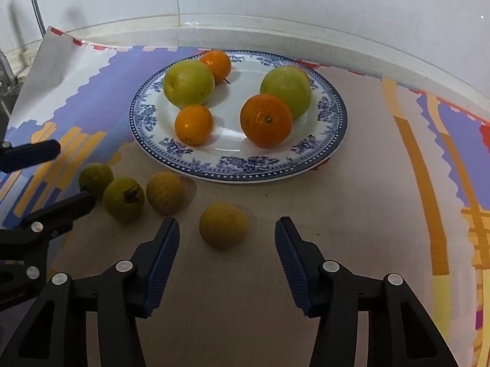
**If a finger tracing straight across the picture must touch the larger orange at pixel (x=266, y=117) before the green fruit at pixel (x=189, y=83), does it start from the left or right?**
right

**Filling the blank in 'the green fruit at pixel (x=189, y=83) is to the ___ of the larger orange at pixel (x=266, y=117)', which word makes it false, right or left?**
right

